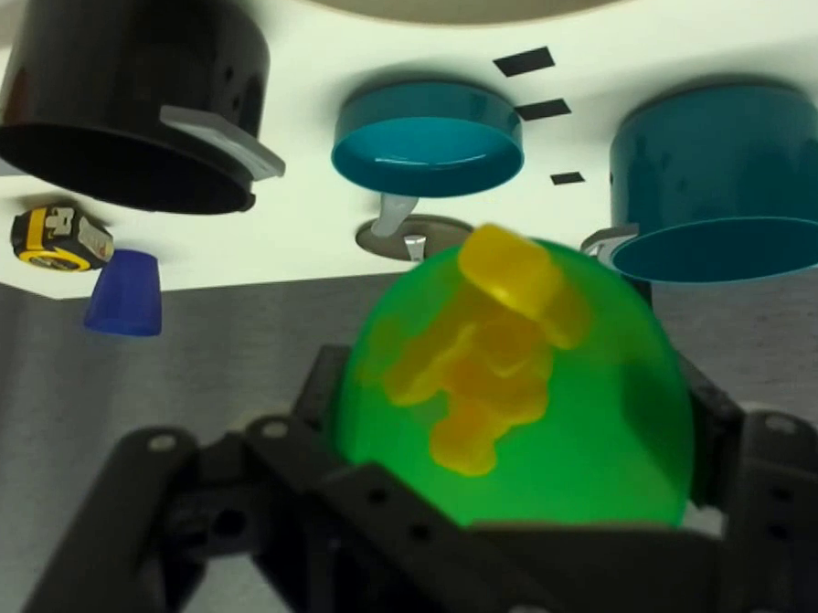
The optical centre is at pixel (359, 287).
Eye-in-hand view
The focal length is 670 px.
Determine the vector, in centimetres, from the camera's origin to the blue cup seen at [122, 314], with components along x right, y down, z forward. [-20.9, 2.5, 59.1]
